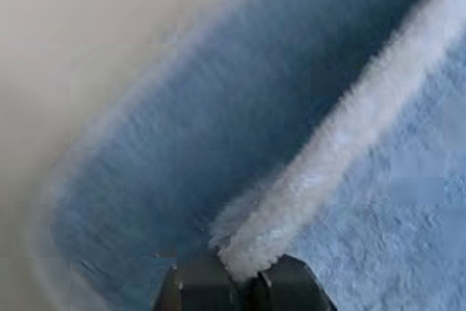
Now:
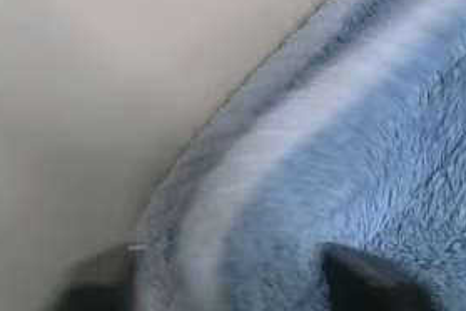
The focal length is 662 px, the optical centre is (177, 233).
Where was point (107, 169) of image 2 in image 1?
[0, 150]
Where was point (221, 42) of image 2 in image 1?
[94, 49]
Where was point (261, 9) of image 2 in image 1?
[126, 22]
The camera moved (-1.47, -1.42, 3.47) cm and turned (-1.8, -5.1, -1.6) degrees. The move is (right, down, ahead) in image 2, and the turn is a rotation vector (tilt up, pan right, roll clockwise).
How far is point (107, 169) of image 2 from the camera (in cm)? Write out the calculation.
In image 1: (0, 150)
Lens distortion: small
Corrected for the turn = (0, 150) rotated by (1.8, 5.1, 1.6) degrees = (64, 127)
Shift in x = 64 - 107 = -43 px
Pixels from centre = 64 - 177 = -113 px
Depth = (focal length · move right - pixels from centre · move ahead) / shift = (662 · (-1.47) - (-113) · 3.47) / (-43) = (-973.14 - (-392.11)) / (-43) = -581.03 / (-43) = 13.5 cm
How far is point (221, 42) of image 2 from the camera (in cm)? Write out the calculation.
In image 1: (94, 49)
Lens distortion: small
Corrected for the turn = (94, 49) rotated by (1.8, 5.1, 1.6) degrees = (158, 26)
Shift in x = 158 - 221 = -63 px
Pixels from centre = 158 - 177 = -19 px
Depth = (focal length · move right - pixels from centre · move ahead) / shift = (662 · (-1.47) - (-19) · 3.47) / (-63) = (-973.14 - (-65.93)) / (-63) = -907.21 / (-63) = 14.4 cm
